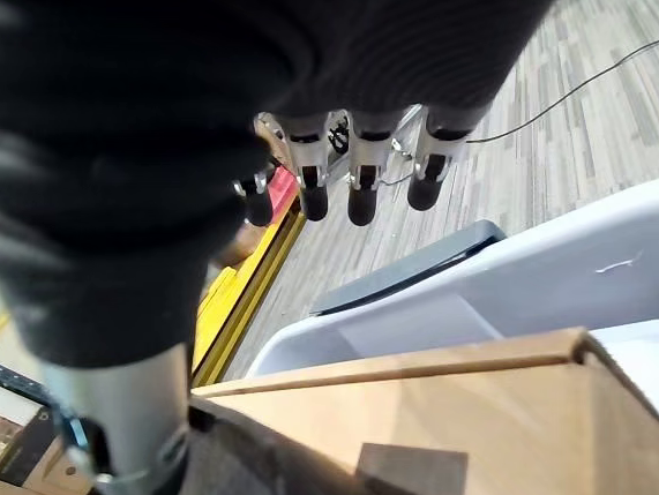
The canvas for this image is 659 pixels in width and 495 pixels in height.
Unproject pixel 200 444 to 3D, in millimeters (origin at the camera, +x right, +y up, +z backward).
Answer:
(-36, -56, -97)

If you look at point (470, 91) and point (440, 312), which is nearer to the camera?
point (470, 91)

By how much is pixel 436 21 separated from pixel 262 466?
0.352 ft

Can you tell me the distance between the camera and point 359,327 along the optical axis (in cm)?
29.6

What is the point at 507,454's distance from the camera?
0.243ft

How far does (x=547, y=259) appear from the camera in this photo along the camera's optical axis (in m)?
0.20

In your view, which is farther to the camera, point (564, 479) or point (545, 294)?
point (545, 294)

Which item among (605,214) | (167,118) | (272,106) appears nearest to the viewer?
(167,118)

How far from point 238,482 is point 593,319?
0.19 m

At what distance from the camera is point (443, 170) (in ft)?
0.49

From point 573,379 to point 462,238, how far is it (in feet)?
0.53

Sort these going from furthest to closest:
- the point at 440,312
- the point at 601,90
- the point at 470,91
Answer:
the point at 601,90 → the point at 440,312 → the point at 470,91

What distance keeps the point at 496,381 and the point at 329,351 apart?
0.25 m

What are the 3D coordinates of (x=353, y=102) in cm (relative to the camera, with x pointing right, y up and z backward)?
(0.6, 3.6, -9.4)

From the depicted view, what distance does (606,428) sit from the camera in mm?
70

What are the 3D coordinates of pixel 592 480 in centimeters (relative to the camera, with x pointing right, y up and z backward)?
(4.6, -4.1, -6.3)

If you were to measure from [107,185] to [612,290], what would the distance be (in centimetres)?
21.6

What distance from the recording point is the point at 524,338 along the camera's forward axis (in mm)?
92

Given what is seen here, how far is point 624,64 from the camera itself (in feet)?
3.57

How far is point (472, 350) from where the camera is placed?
4.02 inches

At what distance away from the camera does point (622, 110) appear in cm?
98.4

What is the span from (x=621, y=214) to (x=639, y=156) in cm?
91.3

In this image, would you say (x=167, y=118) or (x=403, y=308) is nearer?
(x=167, y=118)
